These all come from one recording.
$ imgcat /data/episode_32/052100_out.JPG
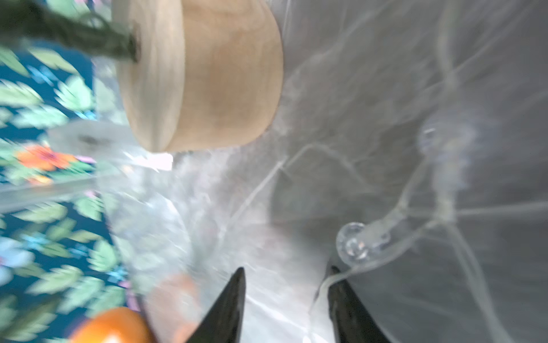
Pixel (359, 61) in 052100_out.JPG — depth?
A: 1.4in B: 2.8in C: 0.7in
B
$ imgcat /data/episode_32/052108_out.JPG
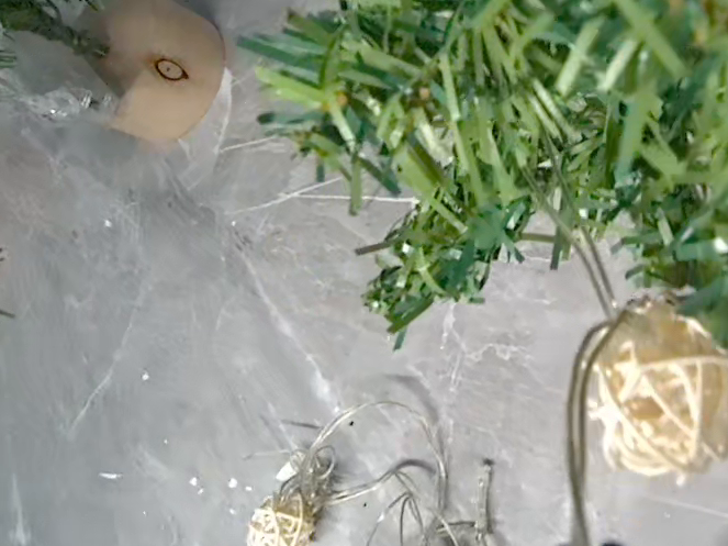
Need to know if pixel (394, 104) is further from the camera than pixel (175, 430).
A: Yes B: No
B
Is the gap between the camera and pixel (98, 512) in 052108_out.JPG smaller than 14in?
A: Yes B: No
B
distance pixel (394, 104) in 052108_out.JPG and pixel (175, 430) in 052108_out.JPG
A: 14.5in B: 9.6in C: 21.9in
A
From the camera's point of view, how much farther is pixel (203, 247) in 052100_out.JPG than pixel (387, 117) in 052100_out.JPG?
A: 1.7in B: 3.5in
B
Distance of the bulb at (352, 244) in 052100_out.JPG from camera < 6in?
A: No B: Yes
B
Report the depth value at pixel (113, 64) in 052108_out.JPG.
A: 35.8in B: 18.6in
B
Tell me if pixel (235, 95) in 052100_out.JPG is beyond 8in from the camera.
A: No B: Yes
A
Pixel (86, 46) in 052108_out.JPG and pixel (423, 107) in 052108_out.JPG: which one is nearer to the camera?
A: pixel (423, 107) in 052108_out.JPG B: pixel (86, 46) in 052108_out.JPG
A
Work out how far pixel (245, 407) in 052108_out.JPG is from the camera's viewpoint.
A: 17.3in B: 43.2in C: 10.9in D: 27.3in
A
